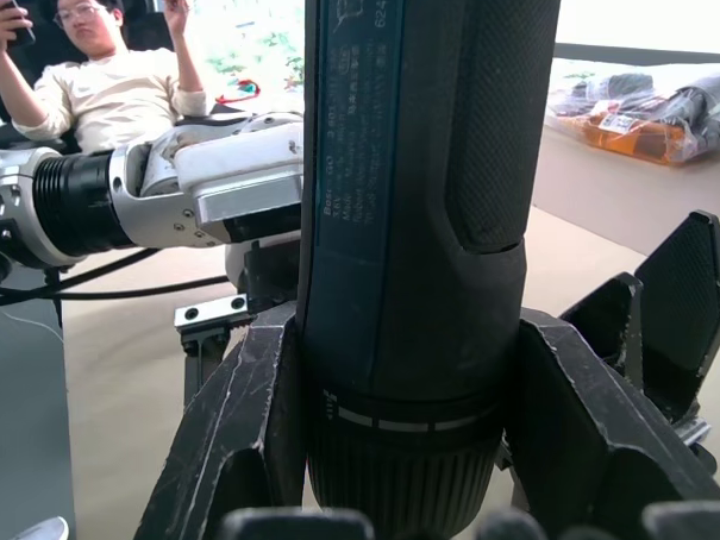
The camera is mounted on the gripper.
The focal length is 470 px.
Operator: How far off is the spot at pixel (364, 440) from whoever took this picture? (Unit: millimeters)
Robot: approximately 75 mm
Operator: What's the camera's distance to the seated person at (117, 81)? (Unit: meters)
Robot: approximately 1.441 m
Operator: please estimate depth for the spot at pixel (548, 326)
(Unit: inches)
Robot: approximately 3.0 in
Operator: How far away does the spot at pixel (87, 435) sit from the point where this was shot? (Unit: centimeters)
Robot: approximately 25.0 cm
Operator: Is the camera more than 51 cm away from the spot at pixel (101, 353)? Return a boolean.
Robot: false
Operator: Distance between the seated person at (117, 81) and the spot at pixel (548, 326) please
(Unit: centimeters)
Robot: approximately 168.1 cm
